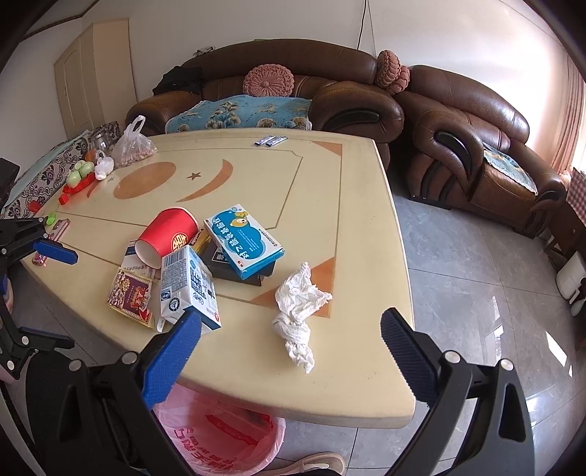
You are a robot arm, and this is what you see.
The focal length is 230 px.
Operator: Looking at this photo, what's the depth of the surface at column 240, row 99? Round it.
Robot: The surface at column 240, row 99 sits about 121 centimeters away.
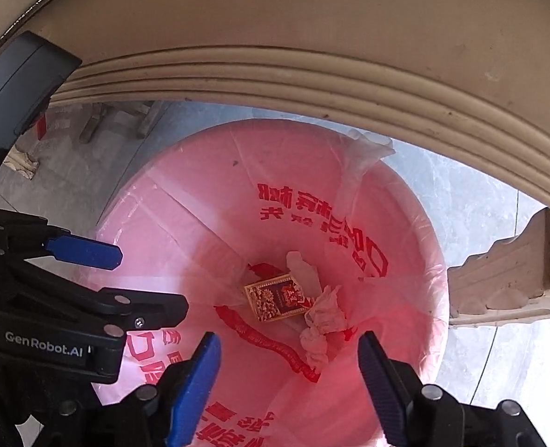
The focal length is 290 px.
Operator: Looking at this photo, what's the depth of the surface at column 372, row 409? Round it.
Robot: The surface at column 372, row 409 sits about 14 centimeters away.
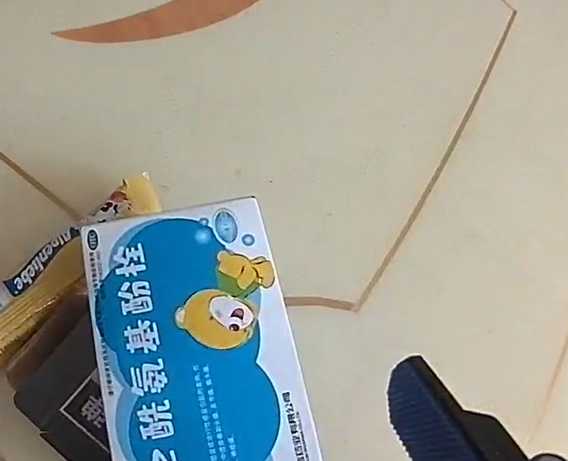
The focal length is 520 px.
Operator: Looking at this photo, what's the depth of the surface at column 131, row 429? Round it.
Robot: The surface at column 131, row 429 sits about 14 centimeters away.
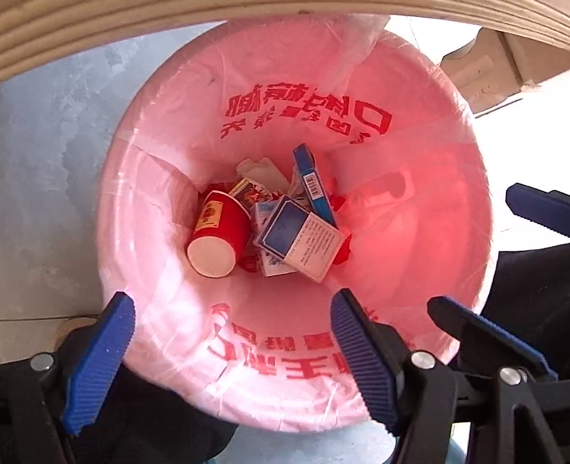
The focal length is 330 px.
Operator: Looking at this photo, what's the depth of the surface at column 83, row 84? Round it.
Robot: The surface at column 83, row 84 sits about 38 centimeters away.
